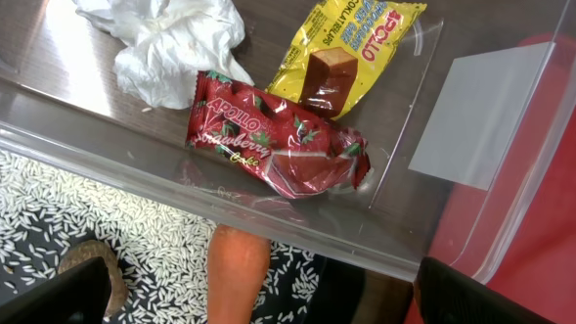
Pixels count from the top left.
Say the move that gets the fingers lined up with the yellow wrapper near 355,27.
54 mm right, then 61 mm up
How far back from the lens is the red wrapper near 300,152?
186 mm
Are the gripper and the red wrapper near 300,152 aligned to within 50 mm? Yes or no?
Yes
Quick check: fingertips to the yellow wrapper near 355,27, along the approach axis, how far?
131 mm
